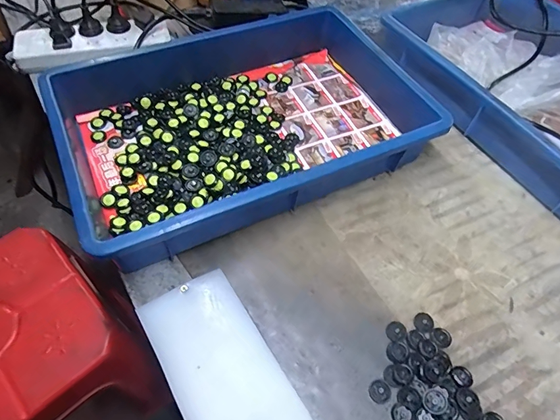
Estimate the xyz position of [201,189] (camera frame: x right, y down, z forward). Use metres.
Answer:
(-0.093, -0.024, 0.457)

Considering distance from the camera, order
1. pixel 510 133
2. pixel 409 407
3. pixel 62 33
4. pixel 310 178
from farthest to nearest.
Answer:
pixel 62 33
pixel 510 133
pixel 310 178
pixel 409 407

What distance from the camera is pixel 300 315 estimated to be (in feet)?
1.315

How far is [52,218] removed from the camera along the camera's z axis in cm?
115.5

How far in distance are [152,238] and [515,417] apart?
1.212 ft

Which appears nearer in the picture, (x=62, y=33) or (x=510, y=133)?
(x=510, y=133)

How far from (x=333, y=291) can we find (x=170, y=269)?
0.177m

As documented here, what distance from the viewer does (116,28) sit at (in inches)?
23.12

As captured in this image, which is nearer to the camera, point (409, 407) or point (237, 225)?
point (409, 407)

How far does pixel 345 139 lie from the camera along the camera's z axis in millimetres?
536

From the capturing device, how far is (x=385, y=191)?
0.499 meters

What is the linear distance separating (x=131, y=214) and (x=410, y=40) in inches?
17.29

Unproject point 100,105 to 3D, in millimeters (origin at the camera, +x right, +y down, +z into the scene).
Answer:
(-251, -146, 539)

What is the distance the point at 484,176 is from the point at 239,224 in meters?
0.333

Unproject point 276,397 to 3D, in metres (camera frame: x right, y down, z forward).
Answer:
(-0.003, 0.168, 0.351)

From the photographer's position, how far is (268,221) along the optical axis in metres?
0.457

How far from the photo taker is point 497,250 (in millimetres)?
460

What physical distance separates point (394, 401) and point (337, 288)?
118 millimetres

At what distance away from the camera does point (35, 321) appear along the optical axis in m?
0.538

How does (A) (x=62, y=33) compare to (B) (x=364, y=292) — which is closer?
(B) (x=364, y=292)

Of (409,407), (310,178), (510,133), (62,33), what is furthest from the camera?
(62,33)

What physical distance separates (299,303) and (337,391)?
0.294 feet

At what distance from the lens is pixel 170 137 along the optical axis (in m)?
0.501
